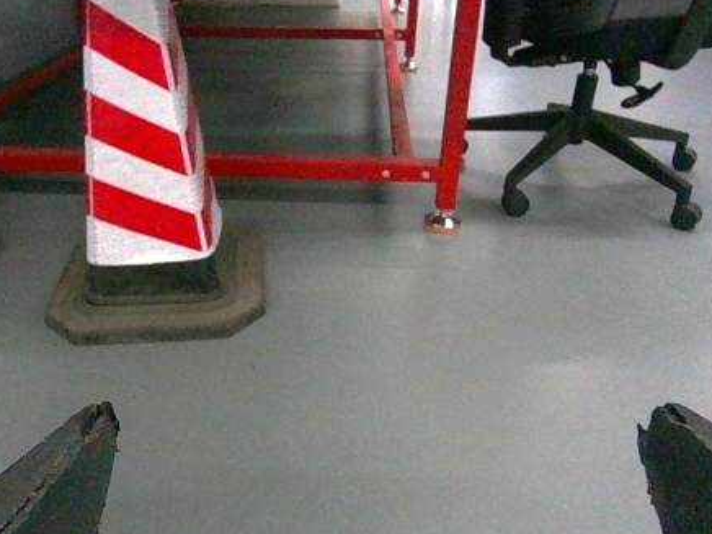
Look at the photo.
front-most of pixel column 159, row 250, pixel column 533, row 30 - Pixel column 159, row 250.
pixel column 209, row 200 distance to camera - 114.8 centimetres.
d(pixel column 115, row 364, pixel column 245, row 325) - 22.1 centimetres.
pixel column 351, row 222 camera range - 145.4 centimetres.
